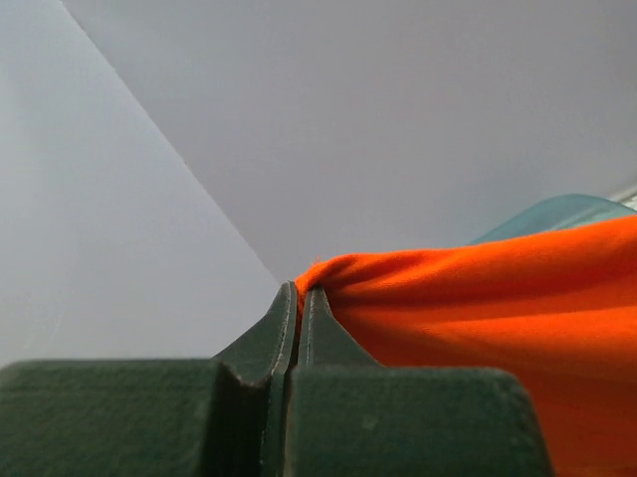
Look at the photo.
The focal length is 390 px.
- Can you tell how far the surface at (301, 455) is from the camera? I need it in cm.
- 3.0 cm
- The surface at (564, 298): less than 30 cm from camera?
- Yes
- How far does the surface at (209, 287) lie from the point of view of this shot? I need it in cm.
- 71.9 cm
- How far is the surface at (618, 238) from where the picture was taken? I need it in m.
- 0.130 m
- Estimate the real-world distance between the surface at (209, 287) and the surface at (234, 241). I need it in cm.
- 19.9 cm
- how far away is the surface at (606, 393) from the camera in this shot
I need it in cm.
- 13.4 cm
